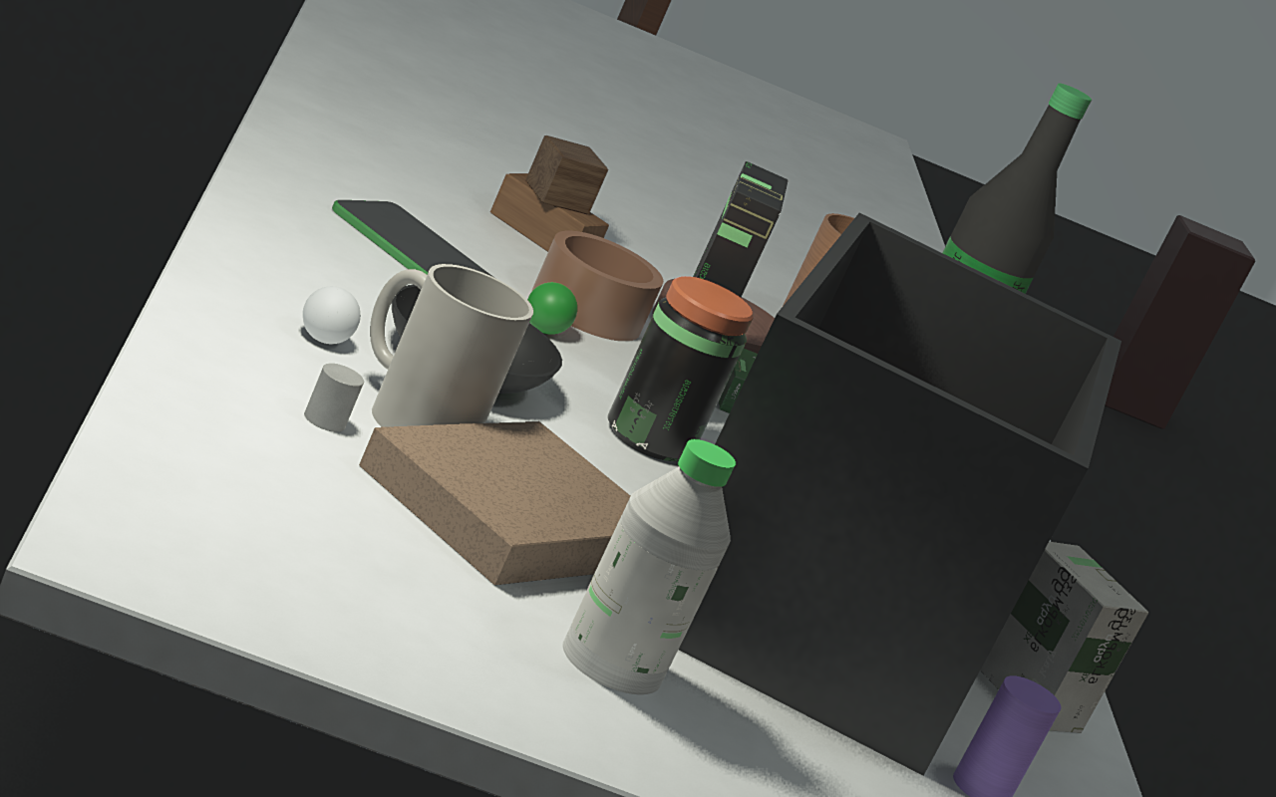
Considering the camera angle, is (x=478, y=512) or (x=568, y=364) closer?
(x=478, y=512)

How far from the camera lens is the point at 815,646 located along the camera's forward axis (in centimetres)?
152.3

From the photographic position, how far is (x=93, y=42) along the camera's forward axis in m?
4.566

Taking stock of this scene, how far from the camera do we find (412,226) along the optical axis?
2010mm

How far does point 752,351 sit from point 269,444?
579mm

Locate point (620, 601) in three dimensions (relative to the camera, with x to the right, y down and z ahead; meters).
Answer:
(-0.010, 0.116, 1.448)

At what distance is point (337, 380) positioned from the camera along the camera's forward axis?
1.608 metres

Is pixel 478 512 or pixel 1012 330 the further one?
pixel 1012 330

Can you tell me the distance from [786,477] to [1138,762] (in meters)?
2.251

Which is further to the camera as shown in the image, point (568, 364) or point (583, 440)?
point (568, 364)

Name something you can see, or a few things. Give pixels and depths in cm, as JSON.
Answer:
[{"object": "bottle", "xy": [654, 575], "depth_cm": 143.7}]

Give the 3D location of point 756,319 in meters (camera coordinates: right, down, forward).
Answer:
(0.099, -0.066, 2.117)

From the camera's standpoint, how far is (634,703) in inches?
57.45

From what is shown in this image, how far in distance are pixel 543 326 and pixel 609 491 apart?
0.309 metres

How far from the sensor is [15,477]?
301.2 cm

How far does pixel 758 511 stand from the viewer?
1509 mm

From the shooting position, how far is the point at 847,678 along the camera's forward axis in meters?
1.523

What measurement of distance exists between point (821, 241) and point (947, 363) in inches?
15.10
